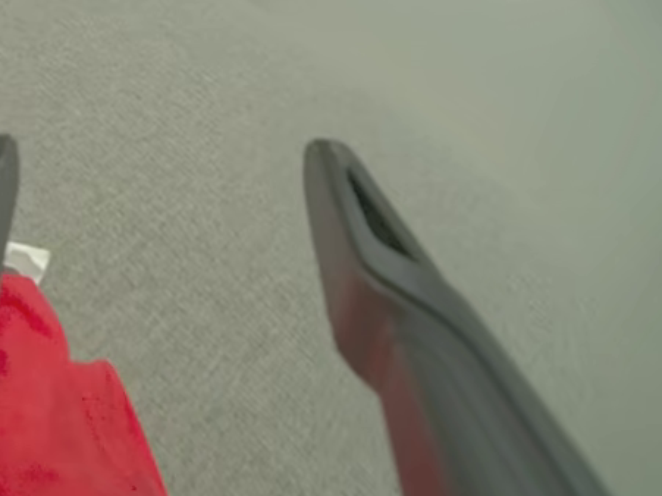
the spot at (x=63, y=414) camera range (centimetres): 16.6
which farther the spot at (x=599, y=260) or the spot at (x=656, y=482): spot at (x=599, y=260)
distance from camera to the spot at (x=207, y=49) (centimetres): 40.1
range to the spot at (x=38, y=414) (centimetres): 16.0
distance to the spot at (x=134, y=153) minus distance to the spot at (x=85, y=391) (centimetres): 12.1
line length the spot at (x=63, y=414) to the spot at (x=599, y=260) (centimetres): 121.4
the spot at (x=656, y=482) → the spot at (x=134, y=153) length (centimetres): 83.2
the spot at (x=38, y=414) / the spot at (x=207, y=49) distance (centimetres): 28.5
